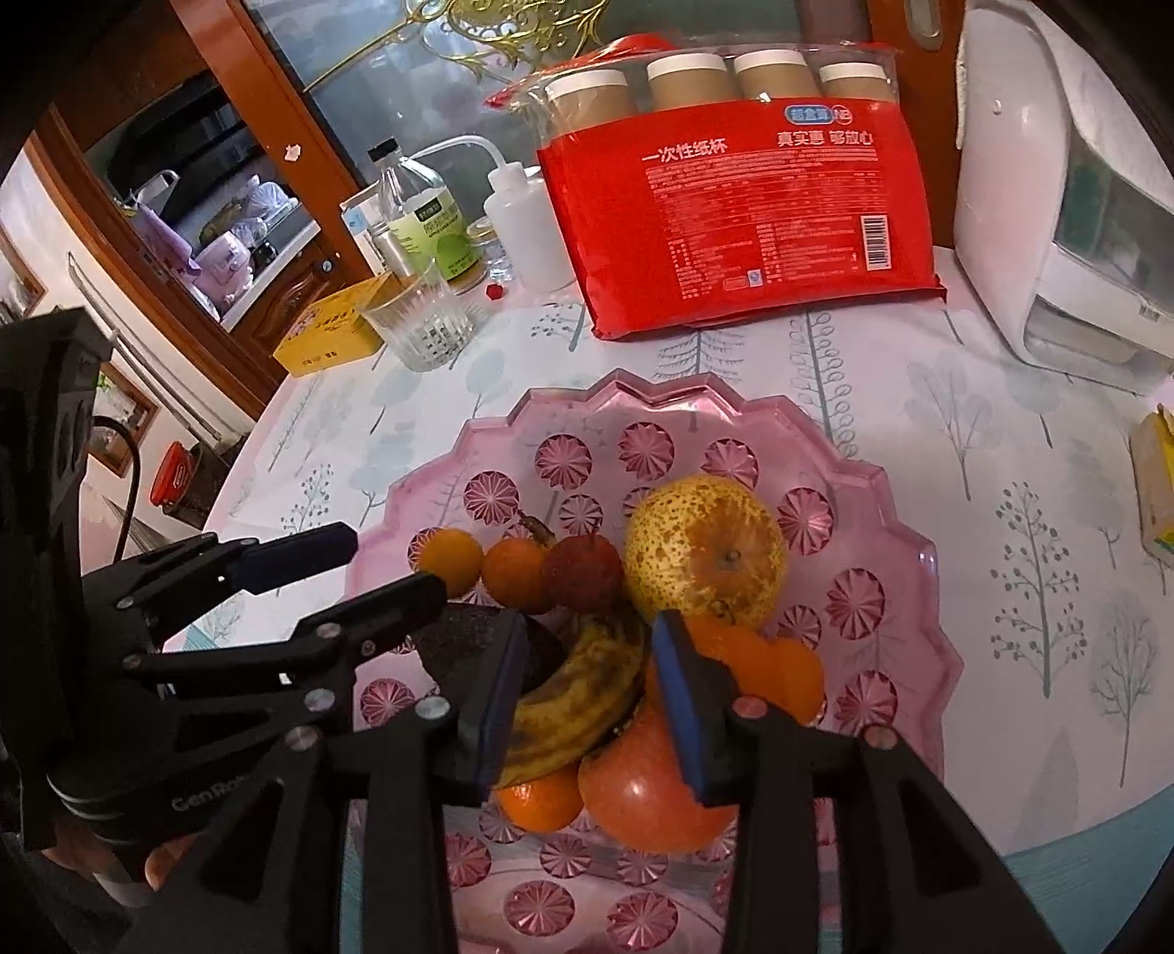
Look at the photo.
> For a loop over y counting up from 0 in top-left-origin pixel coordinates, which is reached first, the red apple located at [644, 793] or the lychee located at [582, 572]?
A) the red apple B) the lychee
B)
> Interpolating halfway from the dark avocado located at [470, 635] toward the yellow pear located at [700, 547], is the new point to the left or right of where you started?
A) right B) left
A)
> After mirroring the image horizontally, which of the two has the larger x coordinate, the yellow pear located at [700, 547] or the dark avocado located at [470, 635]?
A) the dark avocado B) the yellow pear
A)
